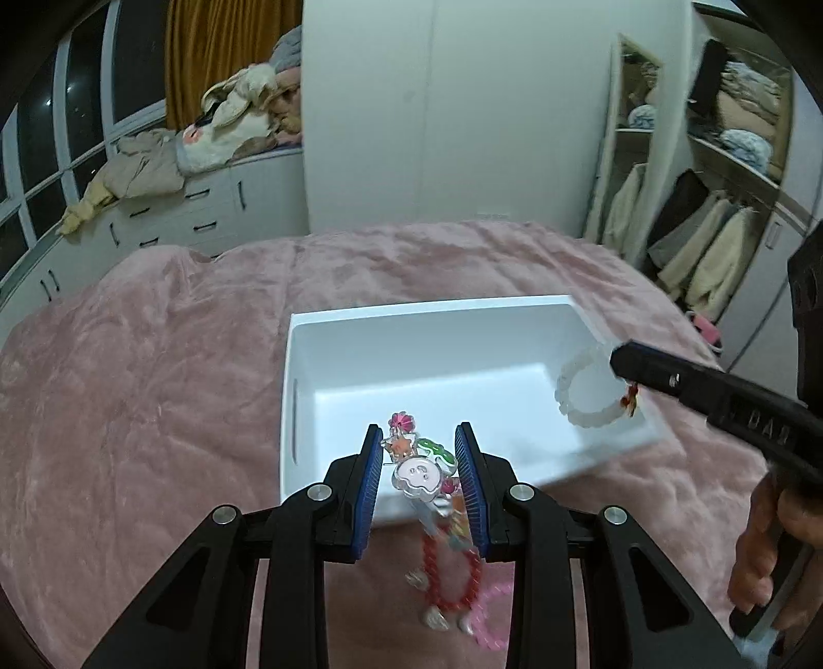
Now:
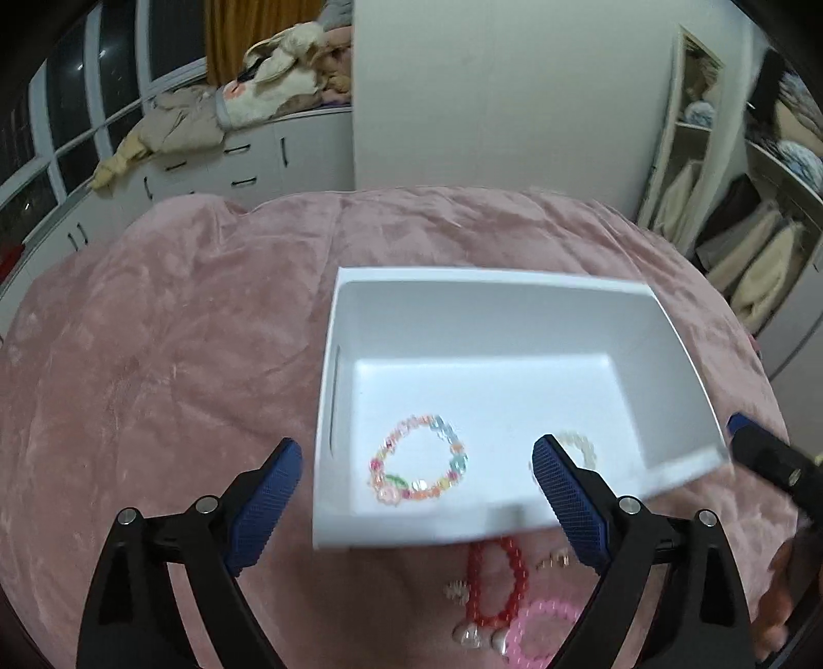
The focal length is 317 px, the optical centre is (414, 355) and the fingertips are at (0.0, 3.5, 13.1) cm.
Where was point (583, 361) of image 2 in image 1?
[517, 371]
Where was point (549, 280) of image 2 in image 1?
[477, 304]
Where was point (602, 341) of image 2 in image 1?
[534, 352]
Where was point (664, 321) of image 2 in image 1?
[583, 326]
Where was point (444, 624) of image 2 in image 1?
[411, 609]
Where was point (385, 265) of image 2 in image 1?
[333, 306]
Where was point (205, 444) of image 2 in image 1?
[192, 469]
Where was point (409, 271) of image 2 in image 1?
[352, 311]
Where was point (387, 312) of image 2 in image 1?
[334, 349]
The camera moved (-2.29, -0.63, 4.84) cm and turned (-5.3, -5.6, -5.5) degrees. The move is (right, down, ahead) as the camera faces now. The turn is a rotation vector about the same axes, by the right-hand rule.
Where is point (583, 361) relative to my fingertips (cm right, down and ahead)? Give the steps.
In image 1: (517, 371)
Lens distortion: too large to triangulate
Depth by eye ≈ 30.8 cm
Right of the camera ≈ 18.2 cm
Down from the camera ≈ 0.7 cm
From the fingertips = (right, down, depth) - fingertips = (18.2, 0.7, 30.8) - (0.0, 3.5, 13.1) = (18.2, -2.8, 17.7) cm
Would closing now pinch that exact spot? no
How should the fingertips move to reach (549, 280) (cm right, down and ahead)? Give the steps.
In image 1: (477, 304)
Lens distortion: too large to triangulate
Depth by eye ≈ 23.1 cm
Right of the camera ≈ 10.7 cm
Down from the camera ≈ -6.0 cm
From the fingertips = (right, down, depth) - fingertips = (10.7, -6.0, 23.1) - (0.0, 3.5, 13.1) = (10.7, -9.5, 10.0) cm
Would closing now pinch that exact spot? no
